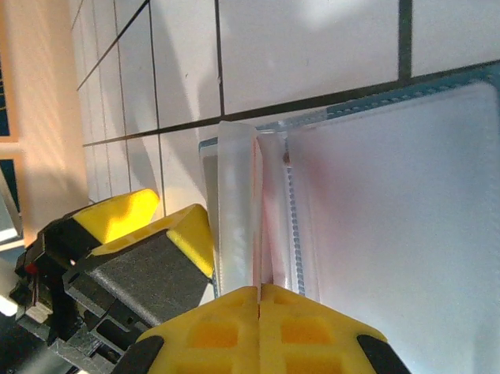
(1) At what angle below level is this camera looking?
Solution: 35 degrees.
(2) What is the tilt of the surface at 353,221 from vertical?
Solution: 90 degrees.
